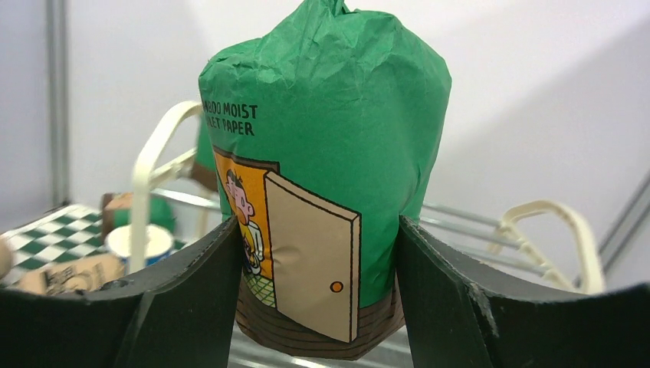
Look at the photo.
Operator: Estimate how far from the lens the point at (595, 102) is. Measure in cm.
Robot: Around 55.7 centimetres
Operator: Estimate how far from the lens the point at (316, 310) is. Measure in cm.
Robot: Around 12.4 centimetres
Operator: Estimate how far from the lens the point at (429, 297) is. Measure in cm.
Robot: Around 9.7 centimetres
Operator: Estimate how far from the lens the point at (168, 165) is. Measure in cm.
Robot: Around 35.3 centimetres
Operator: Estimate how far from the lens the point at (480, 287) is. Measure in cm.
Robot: Around 7.0 centimetres
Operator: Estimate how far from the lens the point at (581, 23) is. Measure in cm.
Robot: Around 53.0 centimetres
